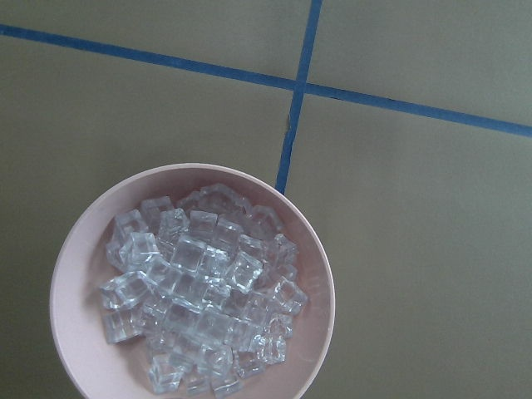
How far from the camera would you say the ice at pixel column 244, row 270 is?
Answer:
Maybe 31.0 centimeters.
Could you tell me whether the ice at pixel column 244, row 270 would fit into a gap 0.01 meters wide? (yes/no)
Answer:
no
